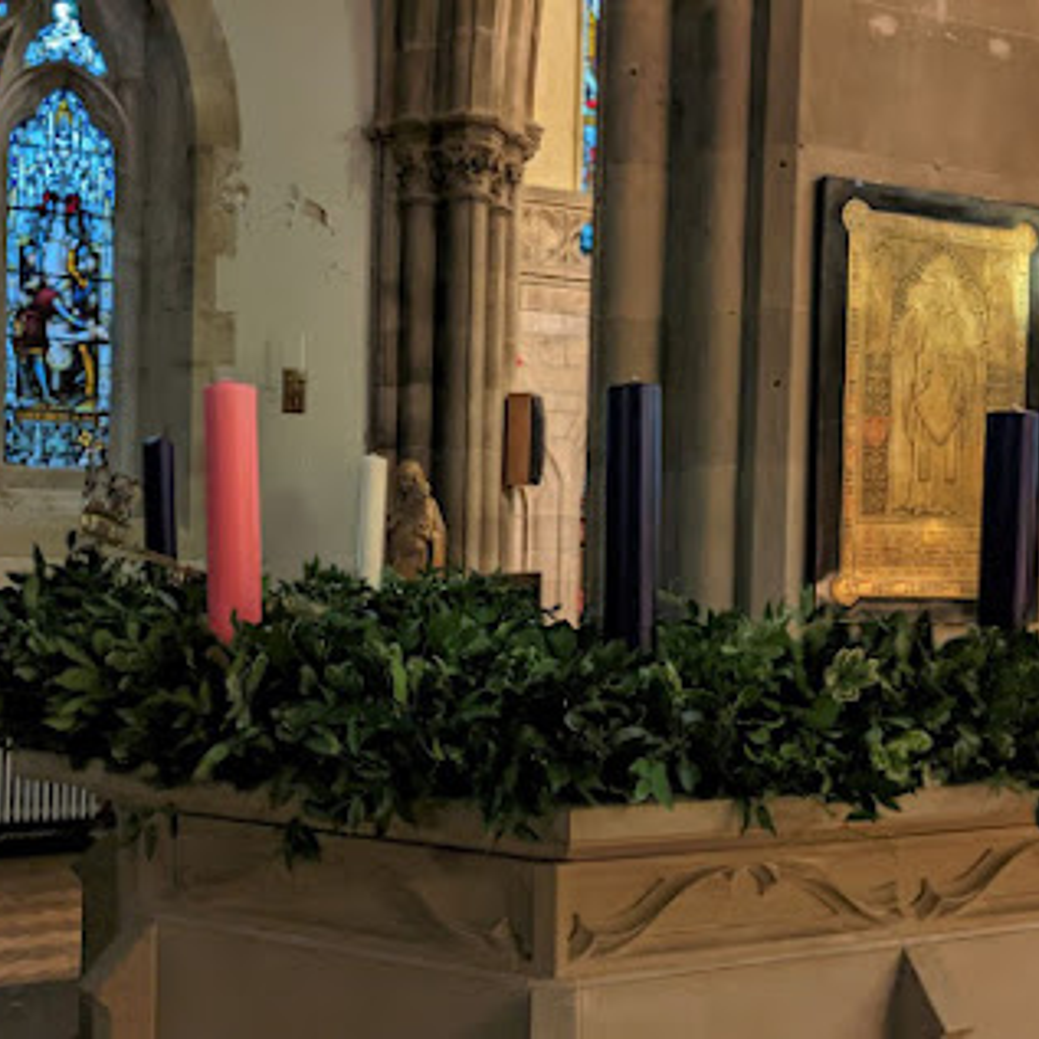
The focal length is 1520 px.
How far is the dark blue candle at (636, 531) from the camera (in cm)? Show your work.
Endpoints: (635, 381), (628, 645)
Physical size ≈ 23.8 cm
Apparent size = √((635 - 628)² + (645 - 381)²) = 264 px
Distance = focal length · physical size / apparent size = 1520 · 23.8 / 264 = 137.0 cm
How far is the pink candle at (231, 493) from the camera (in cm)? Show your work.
Endpoints: (224, 379), (231, 637)
Physical size ≈ 25.4 cm
Apparent size = √((231 - 224)² + (637 - 379)²) = 258 px
Distance = focal length · physical size / apparent size = 1520 · 25.4 / 258 = 149.6 cm
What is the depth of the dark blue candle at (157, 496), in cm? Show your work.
Endpoints: (157, 435), (162, 555)
Physical size ≈ 15.6 cm
Apparent size = √((162 - 157)² + (555 - 435)²) = 120 px
Distance = focal length · physical size / apparent size = 1520 · 15.6 / 120 = 197.6 cm
